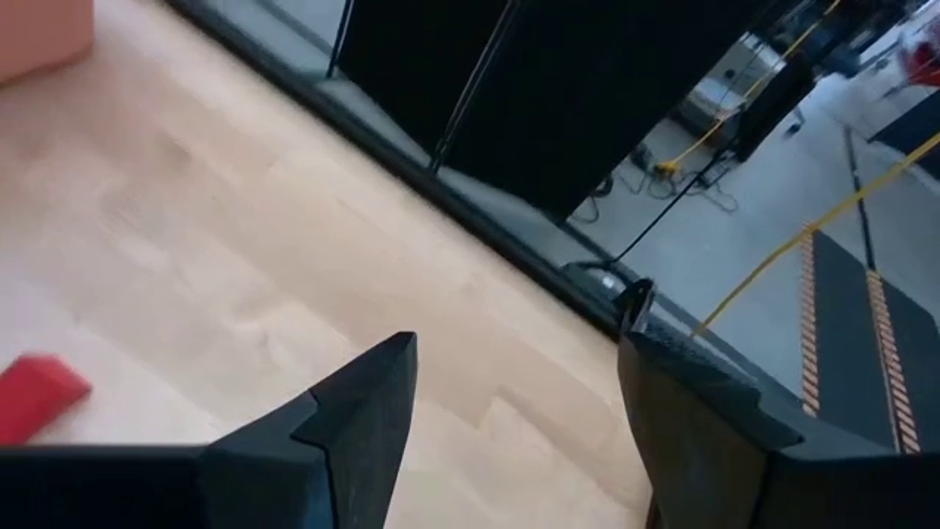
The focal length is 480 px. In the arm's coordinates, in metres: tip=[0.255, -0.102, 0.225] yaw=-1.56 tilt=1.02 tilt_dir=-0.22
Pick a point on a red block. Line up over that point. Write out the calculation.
Red block: at (40, 387)
Where the gripper would land: (352, 506)
Error right in the picture: about -0.172 m
Error up in the picture: about 0.040 m
Picture right, in the arm's axes = (cos(yaw), sin(yaw)) = (cos(-1.56), sin(-1.56)) = (0.011, -1.000)
Picture up, in the arm's axes = (-sin(yaw), cos(yaw)) = (1.000, 0.011)
Move = error right * picture right + error up * picture up = -0.172 * (0.011, -1.000) + 0.040 * (1.000, 0.011) = (0.038, 0.172) m
Target = tip + move = (0.255, -0.102) + (0.038, 0.172) = (0.293, 0.070) m
Length of the move = sqrt(0.038^2 + 0.172^2) = 0.176 m
Lined up already (within 0.02 m)? 0.176 >= 0.02, so no
